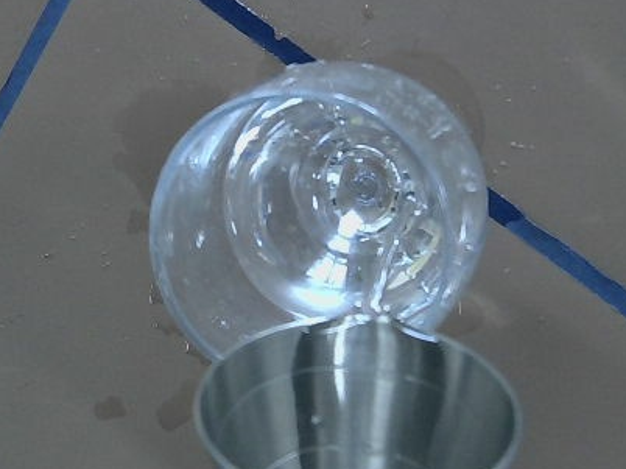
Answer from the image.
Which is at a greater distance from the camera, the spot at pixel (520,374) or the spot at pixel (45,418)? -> the spot at pixel (45,418)
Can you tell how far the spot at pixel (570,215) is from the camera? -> approximately 12.7 in
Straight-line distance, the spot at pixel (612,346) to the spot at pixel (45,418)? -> approximately 11.6 in
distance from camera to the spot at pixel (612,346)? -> approximately 12.9 in
